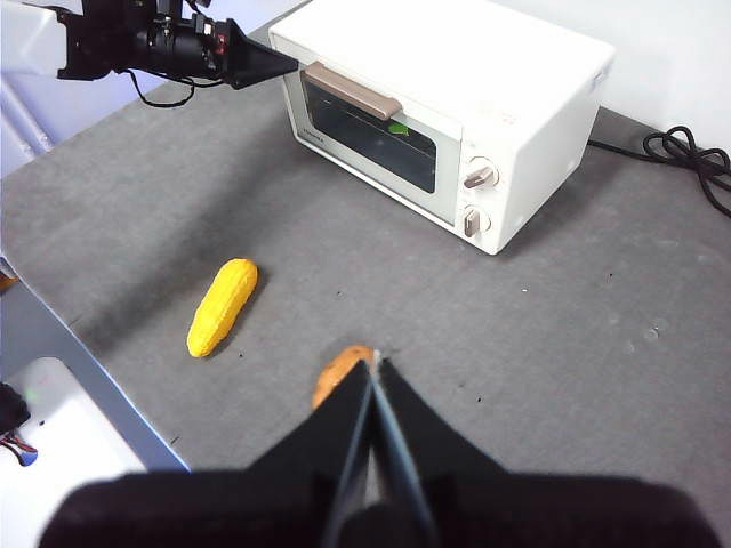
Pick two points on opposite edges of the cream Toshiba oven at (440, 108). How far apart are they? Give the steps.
Physical size ~ 42.4 cm
Edge pixels: (273, 47), (580, 160)
Apparent size = sqrt((580 - 273)**2 + (160 - 47)**2) = 327 px
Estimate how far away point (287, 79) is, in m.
0.692
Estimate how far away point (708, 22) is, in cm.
64.2
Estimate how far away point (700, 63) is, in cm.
68.0
